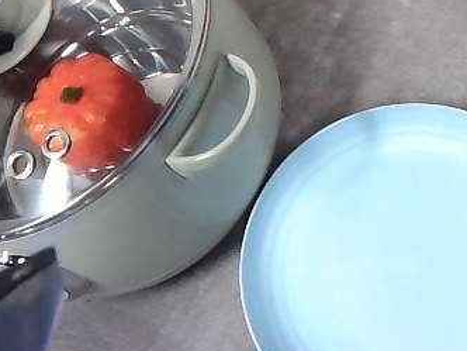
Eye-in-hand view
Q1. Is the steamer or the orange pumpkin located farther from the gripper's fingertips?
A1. The orange pumpkin.

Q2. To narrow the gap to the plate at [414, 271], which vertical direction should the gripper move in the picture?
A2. Down.

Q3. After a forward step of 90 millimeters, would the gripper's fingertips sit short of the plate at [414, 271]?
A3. Yes.

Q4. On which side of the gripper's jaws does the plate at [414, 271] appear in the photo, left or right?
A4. Right.

